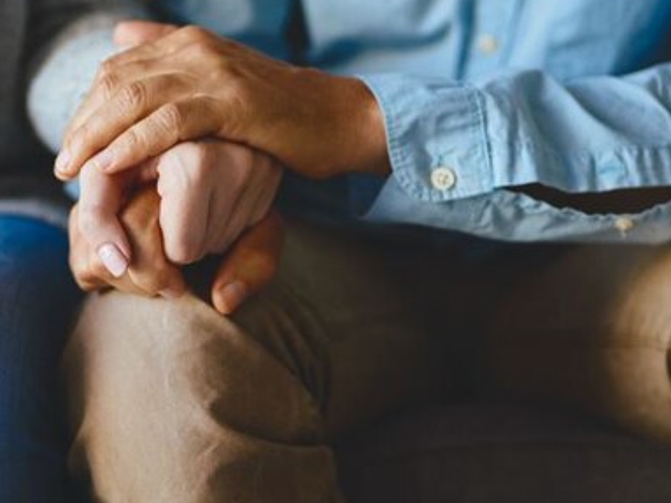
the shirt cuff at (433, 137) distance from lens = 93 cm
the shirt cuff at (433, 137) - width = 7 cm
